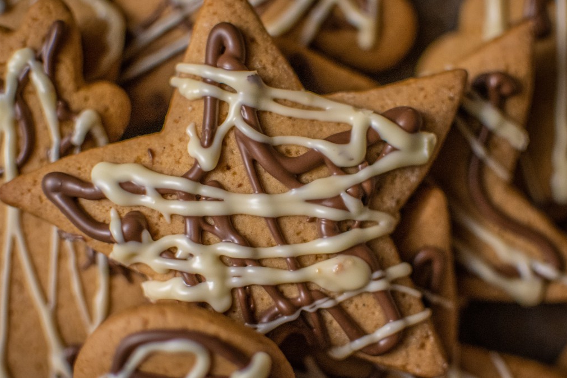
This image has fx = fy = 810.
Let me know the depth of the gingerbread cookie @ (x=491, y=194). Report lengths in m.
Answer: It's 0.136 meters away.
